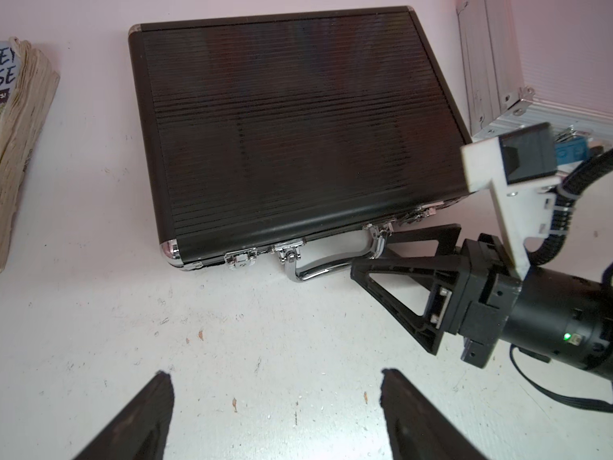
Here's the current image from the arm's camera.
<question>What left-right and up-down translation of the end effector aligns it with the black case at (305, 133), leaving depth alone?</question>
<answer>28 mm to the right, then 56 mm up</answer>
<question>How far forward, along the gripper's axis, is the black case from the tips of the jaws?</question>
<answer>Approx. 186 mm</answer>
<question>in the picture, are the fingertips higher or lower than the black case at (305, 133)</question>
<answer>Lower</answer>
